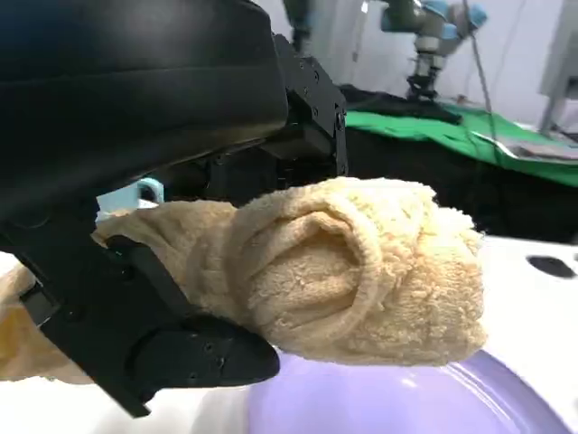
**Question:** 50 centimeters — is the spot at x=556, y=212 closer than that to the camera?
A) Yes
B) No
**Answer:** B

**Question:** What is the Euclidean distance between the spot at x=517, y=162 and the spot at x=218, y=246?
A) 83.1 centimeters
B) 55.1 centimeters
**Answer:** A

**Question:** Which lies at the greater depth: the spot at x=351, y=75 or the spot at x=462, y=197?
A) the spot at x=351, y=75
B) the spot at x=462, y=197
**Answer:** A

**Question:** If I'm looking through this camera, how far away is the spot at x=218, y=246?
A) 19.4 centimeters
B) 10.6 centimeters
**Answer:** B

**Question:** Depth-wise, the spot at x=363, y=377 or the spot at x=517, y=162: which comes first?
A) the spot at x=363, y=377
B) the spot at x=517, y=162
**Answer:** A

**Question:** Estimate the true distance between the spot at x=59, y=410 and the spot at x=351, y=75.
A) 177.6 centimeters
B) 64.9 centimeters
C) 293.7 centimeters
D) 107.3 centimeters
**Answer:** A

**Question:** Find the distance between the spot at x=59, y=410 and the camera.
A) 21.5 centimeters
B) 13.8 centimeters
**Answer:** A

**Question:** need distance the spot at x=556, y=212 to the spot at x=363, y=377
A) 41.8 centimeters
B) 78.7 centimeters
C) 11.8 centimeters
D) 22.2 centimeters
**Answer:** B

